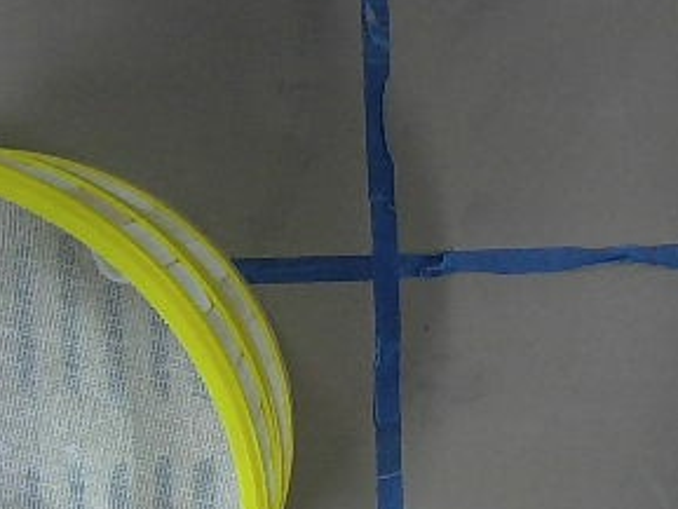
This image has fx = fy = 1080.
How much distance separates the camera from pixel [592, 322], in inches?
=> Approximately 16.5 inches.
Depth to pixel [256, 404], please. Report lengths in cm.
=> Depth: 33.0 centimetres.
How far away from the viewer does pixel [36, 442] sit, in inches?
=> 13.7 inches, roughly.
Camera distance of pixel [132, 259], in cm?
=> Close to 30.0 centimetres.
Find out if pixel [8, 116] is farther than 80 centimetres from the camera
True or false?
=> False.
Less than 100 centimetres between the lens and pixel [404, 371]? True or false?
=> True.
